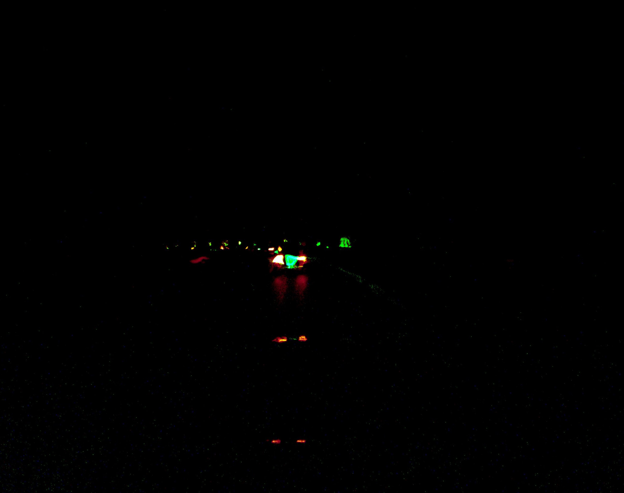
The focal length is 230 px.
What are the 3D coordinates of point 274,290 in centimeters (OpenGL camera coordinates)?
(-148, -157, -819)

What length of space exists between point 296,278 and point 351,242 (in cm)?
1793

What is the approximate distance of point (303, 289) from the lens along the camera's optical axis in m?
8.16

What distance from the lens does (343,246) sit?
92.4 ft

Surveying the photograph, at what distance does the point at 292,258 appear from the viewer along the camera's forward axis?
12.4 m

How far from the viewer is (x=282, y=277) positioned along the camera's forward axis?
11.7 metres

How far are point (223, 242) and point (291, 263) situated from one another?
66.2 meters

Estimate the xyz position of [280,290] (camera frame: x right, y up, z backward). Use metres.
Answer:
(-1.23, -1.54, -8.03)

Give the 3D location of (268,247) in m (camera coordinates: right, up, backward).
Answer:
(-11.39, -0.62, -55.94)

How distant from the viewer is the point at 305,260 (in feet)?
40.7

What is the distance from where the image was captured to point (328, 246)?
1223 inches

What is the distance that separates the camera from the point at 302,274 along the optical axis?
40.2ft

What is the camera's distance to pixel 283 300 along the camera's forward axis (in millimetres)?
6882

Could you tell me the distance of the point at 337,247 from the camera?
2810 cm
